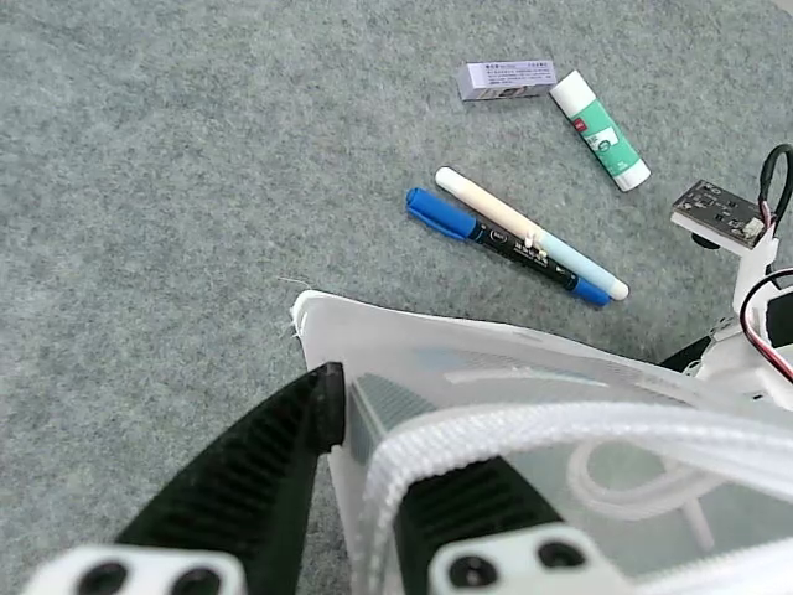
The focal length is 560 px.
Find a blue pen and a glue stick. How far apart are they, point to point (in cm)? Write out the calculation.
Blue pen: pixel (444, 217), depth: about 29.1 cm
Glue stick: pixel (574, 96), depth: about 32.2 cm
Gap in the image plane: about 10.6 cm
Depth gap = 32.2 - 29.1 = 3.1 cm
Straight-line distance = sqrt(gap in the image plane^2 + depth gap^2) = sqrt(10.6^2 + 3.1^2) = 11.0 cm
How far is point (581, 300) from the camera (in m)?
0.323
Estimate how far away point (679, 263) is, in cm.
34.9
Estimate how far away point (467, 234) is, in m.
0.297
